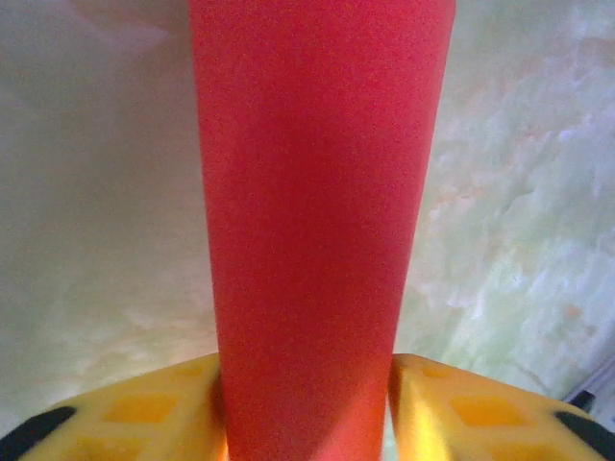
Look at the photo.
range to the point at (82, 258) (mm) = 77
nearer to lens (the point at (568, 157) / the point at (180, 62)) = point at (180, 62)
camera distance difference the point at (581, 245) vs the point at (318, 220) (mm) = 195
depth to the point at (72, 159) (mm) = 71
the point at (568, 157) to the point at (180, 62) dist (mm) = 204
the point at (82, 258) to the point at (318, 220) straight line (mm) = 51
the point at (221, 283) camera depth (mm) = 69
